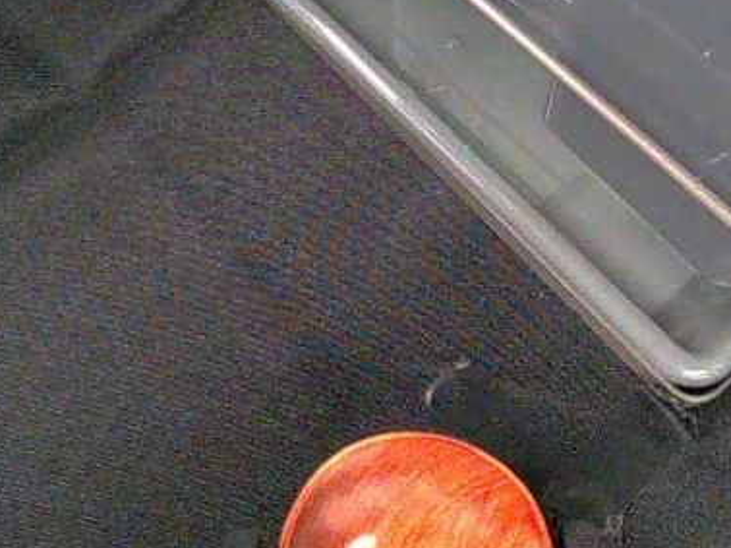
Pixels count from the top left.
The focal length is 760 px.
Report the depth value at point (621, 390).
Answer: Roughly 19 centimeters from the viewpoint.
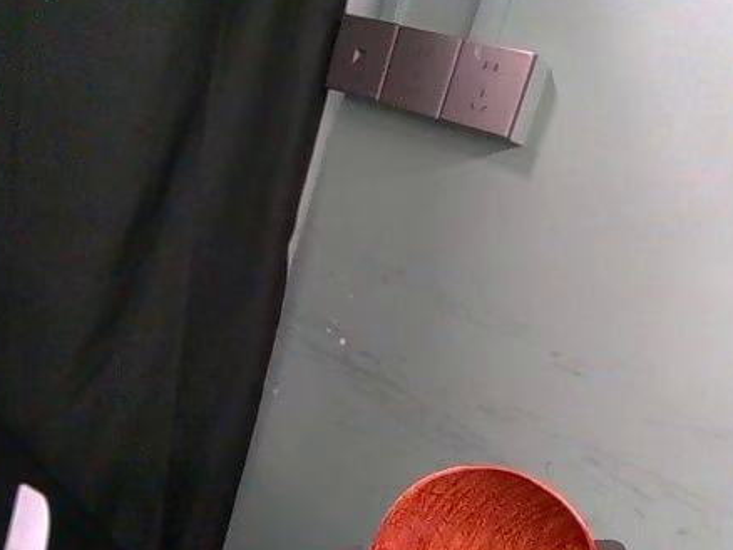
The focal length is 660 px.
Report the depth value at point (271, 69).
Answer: Roughly 82 centimeters from the viewpoint.
